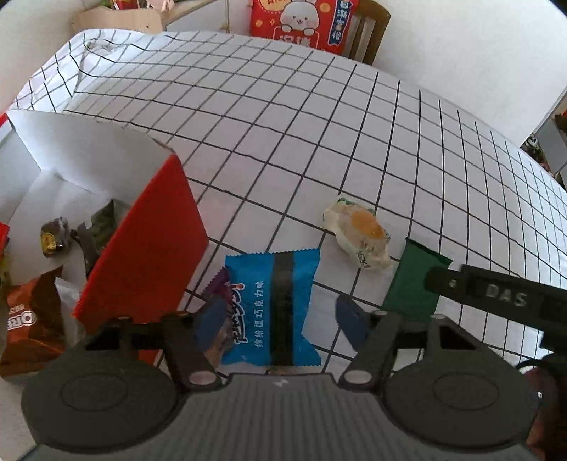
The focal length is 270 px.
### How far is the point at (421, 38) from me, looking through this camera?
65.7 cm.

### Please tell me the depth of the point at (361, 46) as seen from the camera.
74.9 cm.

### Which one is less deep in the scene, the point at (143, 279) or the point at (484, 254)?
The point at (143, 279).

